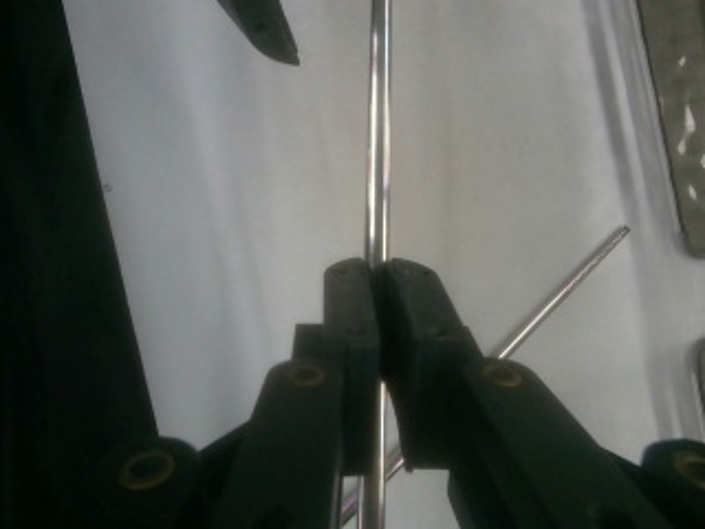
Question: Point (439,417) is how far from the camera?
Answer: 7.6 cm

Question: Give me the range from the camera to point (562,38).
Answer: 21.1 cm

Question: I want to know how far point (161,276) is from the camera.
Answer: 17.7 cm

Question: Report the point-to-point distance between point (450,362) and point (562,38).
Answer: 19.4 cm

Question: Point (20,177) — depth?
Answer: 21.0 cm

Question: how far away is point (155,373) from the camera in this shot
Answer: 17.8 cm

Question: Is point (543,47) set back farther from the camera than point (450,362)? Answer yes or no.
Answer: yes

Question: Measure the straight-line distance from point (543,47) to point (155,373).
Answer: 20.9 cm

